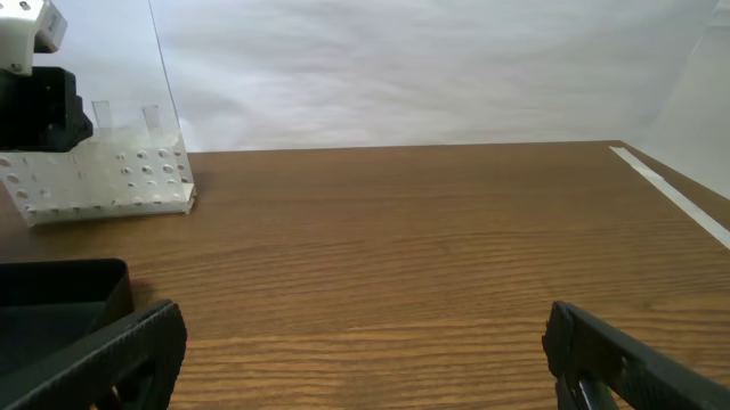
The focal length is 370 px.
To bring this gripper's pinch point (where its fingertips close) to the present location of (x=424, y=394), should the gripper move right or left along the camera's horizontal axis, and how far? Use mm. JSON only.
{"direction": "right", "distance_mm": 42}

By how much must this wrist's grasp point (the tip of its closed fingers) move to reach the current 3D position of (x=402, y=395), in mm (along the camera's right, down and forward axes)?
(26, 103, 165)

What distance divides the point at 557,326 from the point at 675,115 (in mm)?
754

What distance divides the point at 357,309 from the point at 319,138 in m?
0.363

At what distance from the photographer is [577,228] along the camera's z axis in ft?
1.463

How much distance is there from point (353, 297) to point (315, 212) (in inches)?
5.98

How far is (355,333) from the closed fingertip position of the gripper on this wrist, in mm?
223

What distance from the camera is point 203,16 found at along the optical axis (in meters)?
0.508

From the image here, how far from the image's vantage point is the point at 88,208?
42.9 centimetres

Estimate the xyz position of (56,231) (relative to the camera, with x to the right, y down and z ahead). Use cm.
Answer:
(-34.8, 2.5, 41.6)

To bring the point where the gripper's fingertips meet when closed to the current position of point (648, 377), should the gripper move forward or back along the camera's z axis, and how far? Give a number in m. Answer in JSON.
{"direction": "back", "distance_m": 0.034}

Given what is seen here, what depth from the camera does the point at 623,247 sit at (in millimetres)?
415

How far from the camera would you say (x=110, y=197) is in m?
0.426

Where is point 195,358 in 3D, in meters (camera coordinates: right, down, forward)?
(-0.130, 0.114, 0.283)

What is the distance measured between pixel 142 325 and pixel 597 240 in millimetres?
466

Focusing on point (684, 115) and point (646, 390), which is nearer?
point (646, 390)

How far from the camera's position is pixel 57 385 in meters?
0.061

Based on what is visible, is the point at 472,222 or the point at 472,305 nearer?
the point at 472,305

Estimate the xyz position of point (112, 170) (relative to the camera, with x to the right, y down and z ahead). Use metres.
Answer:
(-0.282, -0.044, 0.412)

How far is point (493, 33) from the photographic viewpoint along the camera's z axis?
56.1cm

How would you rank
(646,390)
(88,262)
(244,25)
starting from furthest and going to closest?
1. (244,25)
2. (88,262)
3. (646,390)

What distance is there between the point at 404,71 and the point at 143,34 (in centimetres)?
37.5

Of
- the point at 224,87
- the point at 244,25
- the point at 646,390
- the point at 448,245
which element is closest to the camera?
the point at 646,390

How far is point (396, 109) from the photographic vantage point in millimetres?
610

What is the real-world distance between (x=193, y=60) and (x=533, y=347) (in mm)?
558

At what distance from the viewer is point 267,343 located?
0.297 meters

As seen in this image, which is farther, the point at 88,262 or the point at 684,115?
the point at 684,115
